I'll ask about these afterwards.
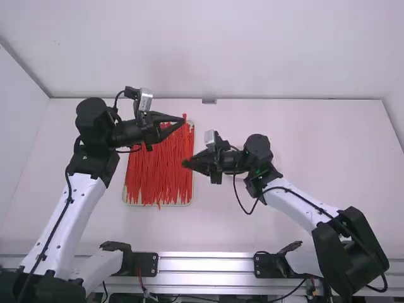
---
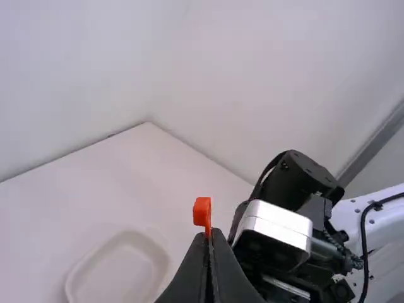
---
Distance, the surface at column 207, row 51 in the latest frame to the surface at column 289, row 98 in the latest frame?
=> 34.9 cm
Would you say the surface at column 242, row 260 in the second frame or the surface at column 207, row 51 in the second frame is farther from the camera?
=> the surface at column 207, row 51 in the second frame
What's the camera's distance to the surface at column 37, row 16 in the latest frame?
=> 43.7 cm
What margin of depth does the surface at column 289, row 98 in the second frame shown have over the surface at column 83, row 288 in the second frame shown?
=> 45.8 cm
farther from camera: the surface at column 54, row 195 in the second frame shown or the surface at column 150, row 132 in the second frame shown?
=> the surface at column 150, row 132 in the second frame shown
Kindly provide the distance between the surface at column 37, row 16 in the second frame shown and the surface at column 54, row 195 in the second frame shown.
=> 36.7 cm
